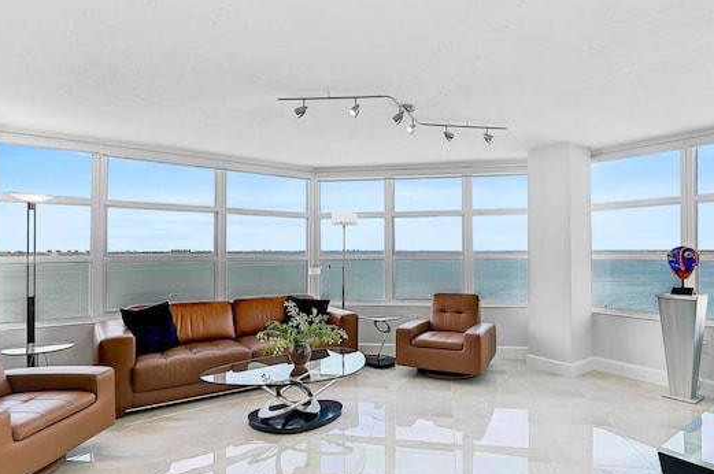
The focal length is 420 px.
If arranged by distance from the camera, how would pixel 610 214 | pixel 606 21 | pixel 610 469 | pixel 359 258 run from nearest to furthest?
pixel 606 21
pixel 610 469
pixel 610 214
pixel 359 258

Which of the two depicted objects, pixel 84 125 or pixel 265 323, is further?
pixel 265 323

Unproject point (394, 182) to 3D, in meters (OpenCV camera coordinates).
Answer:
(0.54, -0.77, 6.06)

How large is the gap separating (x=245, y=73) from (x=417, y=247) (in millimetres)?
3661

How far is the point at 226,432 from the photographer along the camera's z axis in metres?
3.40

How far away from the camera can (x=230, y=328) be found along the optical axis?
4923 mm

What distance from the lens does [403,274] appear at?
6.02 m

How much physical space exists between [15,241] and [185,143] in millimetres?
1903

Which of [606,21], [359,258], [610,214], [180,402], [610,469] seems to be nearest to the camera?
[606,21]

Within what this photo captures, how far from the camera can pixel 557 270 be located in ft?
15.5

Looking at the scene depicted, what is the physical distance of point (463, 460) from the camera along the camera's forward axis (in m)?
2.78

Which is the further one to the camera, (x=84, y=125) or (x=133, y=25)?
(x=84, y=125)

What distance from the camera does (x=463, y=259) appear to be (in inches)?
226

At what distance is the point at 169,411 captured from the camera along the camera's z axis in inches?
153

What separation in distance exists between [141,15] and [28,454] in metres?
2.49

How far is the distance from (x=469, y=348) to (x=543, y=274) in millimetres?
1334

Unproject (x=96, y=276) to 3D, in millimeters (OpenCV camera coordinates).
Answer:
(-2821, 431, 4811)

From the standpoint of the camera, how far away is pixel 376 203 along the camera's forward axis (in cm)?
615

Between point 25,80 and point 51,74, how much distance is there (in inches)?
10.7

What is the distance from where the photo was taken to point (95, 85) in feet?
10.7

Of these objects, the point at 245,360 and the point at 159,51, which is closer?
the point at 159,51

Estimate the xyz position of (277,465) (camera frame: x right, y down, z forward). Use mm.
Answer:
(-524, 1526, 2841)

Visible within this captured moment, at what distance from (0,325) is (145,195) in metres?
1.86
